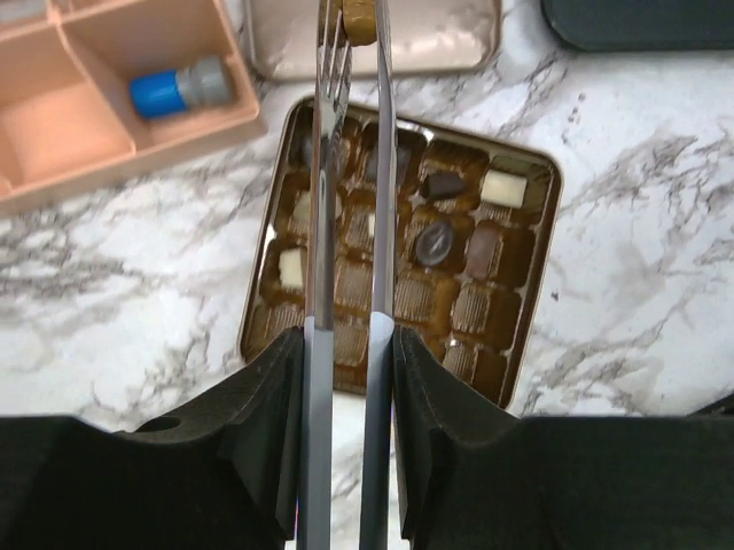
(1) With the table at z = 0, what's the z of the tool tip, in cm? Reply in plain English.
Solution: The tips are 19.3 cm up.
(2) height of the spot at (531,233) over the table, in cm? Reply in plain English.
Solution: Its height is 4.6 cm.
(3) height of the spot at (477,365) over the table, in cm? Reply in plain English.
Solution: Its height is 4.1 cm.
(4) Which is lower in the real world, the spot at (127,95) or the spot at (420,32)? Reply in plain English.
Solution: The spot at (420,32) is lower.
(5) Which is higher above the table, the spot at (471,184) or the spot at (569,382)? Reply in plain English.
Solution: The spot at (471,184) is higher.
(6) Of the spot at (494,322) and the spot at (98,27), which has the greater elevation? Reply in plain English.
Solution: It's the spot at (98,27).
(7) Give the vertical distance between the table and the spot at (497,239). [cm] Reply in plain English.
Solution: Its height is 3.6 cm.
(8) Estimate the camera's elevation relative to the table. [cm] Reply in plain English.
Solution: The camera is at 34.1 cm.
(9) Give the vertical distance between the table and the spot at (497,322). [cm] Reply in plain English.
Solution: It's 3.9 cm up.
